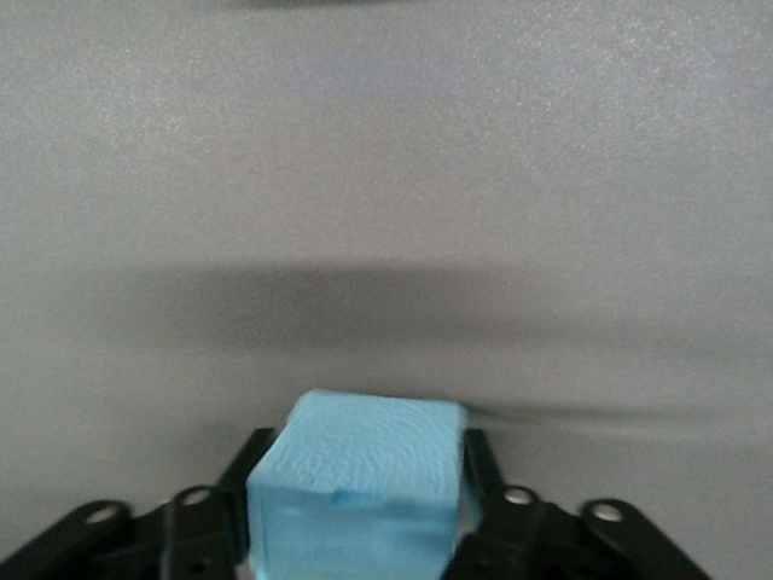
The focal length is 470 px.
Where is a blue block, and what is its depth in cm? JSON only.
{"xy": [353, 494], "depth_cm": 12.3}
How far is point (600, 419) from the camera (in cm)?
16.6
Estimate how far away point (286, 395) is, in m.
0.182
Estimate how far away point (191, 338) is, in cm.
18.4
